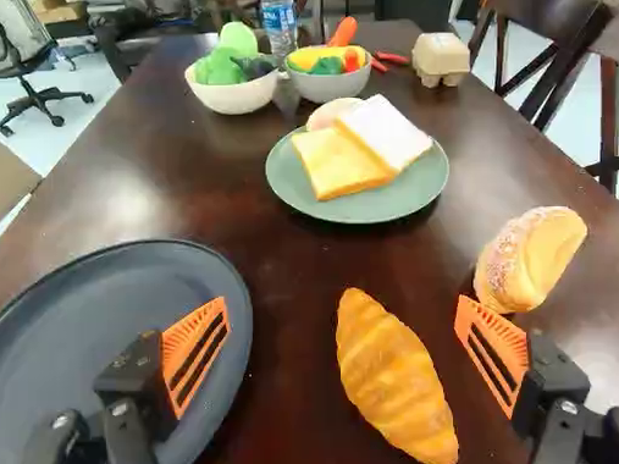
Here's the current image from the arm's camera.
1. Is the left half of the image free of the green plate at (x=421, y=182)? Format: JSON
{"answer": "yes"}
2. If the camera pans left, does the round slate-grey plate at (x=31, y=365) leave the frame earlier or later than whatever is at the centre right now? Format: JSON
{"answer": "later"}
3. Should someone behind the camera, looking the same way, grab the green plate at (x=421, y=182) with their right or left hand if they want to reach across their body? Format: JSON
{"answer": "left"}
